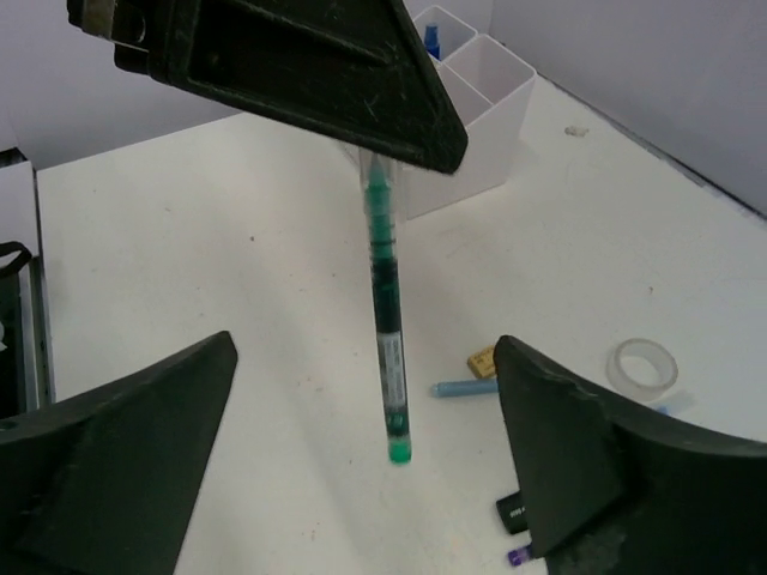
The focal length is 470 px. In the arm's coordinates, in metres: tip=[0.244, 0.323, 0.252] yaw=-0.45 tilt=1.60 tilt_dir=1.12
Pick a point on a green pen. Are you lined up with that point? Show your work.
Green pen: at (376, 170)
Spot straight below the gripper: (380, 536)
Offset right in the picture ≈ 0.004 m
Offset up in the picture ≈ 0.034 m
Picture right, in the arm's axes = (cos(yaw), sin(yaw)) = (cos(-0.45), sin(-0.45)) = (0.900, -0.435)
Picture up, in the arm's axes = (-sin(yaw), cos(yaw)) = (0.435, 0.900)
Move = offset right × picture right + offset up × picture up = 0.004 × (0.900, -0.435) + 0.034 × (0.435, 0.900) = (0.018, 0.029) m
Target = tip + move = (0.244, 0.323) + (0.018, 0.029) = (0.262, 0.352) m
Length of the move = √(0.018² + 0.029²) = 0.034 m
Lined up (within 0.02 m)? 0.034 ≥ 0.02, so no
